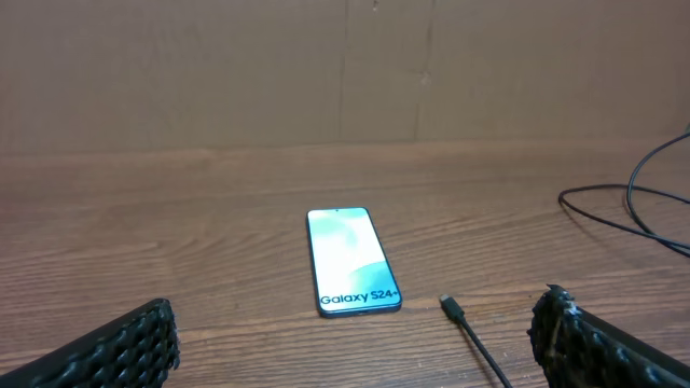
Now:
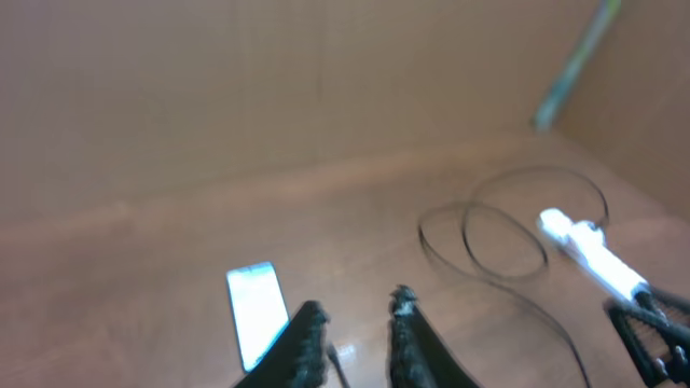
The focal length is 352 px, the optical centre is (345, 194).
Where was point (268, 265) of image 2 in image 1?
[361, 210]
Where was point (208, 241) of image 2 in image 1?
[289, 185]
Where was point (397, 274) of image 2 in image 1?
[537, 240]
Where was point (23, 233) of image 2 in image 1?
[106, 160]
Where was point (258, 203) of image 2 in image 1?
[349, 162]
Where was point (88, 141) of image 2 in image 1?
[187, 68]
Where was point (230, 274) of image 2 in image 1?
[311, 212]
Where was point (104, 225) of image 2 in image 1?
[182, 162]
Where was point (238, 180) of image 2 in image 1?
[329, 145]
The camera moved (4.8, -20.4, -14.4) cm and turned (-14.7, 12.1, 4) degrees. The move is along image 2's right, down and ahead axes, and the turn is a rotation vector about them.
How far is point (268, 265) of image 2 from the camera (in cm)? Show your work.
In image 1: (361, 210)
Lens distortion: small
Without the rotation = (361, 210) rotated by (14.7, -12.1, -4) degrees = (283, 119)
Disparity in y = 119 - 265 = -146 px
Pixels from centre = 119 - 194 = -75 px
Depth = (focal length × move down - pixels from centre × move ahead) / disparity = (352 × (-20.4) - (-75) × (-14.4)) / (-146) = (-7180.8 - 1080) / (-146) = -8260.8 / (-146) = 56.6 cm
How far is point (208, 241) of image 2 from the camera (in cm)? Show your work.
In image 1: (289, 185)
Lens distortion: small
Without the rotation = (289, 185) rotated by (14.7, -12.1, -4) degrees = (201, 95)
Disparity in y = 95 - 241 = -146 px
Pixels from centre = 95 - 194 = -99 px
Depth = (focal length × move down - pixels from centre × move ahead) / disparity = (352 × (-20.4) - (-99) × (-14.4)) / (-146) = (-7180.8 - 1425.6) / (-146) = -8606.4 / (-146) = 58.9 cm
